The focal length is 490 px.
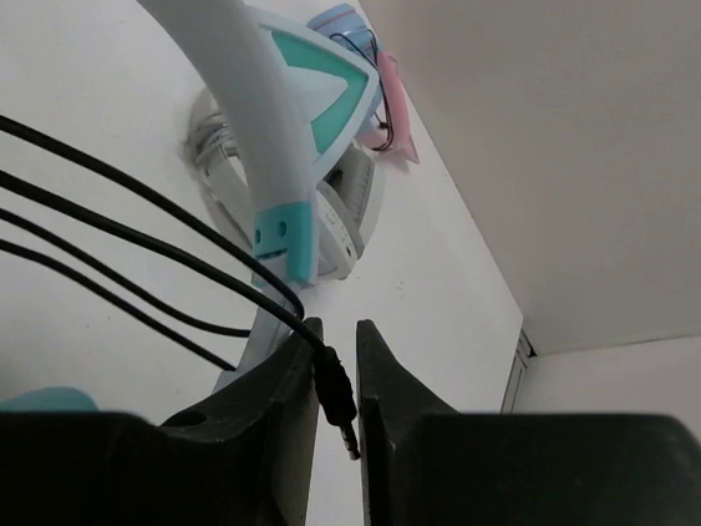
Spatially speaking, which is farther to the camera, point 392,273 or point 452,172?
point 452,172

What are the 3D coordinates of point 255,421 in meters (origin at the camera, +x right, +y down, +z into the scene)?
(-0.014, 0.023, 0.072)

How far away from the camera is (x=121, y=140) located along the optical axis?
1.287ft

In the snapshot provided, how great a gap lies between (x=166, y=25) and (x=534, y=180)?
74.2 centimetres

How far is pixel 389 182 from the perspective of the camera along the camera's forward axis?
0.69 meters

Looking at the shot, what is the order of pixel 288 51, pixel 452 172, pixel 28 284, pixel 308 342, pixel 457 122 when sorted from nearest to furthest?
pixel 308 342 → pixel 288 51 → pixel 28 284 → pixel 457 122 → pixel 452 172

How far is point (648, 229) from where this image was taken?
75.1 centimetres

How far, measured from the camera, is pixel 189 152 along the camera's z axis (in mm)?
440

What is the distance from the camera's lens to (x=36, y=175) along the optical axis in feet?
1.11

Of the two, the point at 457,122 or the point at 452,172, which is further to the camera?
the point at 452,172

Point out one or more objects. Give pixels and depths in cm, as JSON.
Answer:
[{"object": "headband", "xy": [240, 84], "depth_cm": 13.5}]

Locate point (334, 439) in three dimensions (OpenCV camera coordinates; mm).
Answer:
(-16, 176, 486)

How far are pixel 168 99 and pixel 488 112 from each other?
0.50m

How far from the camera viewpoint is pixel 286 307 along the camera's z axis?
13.6cm

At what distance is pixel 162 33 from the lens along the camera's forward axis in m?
0.45

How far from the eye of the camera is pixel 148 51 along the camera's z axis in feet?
1.42

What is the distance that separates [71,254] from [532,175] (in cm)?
67.2

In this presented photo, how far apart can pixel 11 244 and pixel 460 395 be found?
566 millimetres
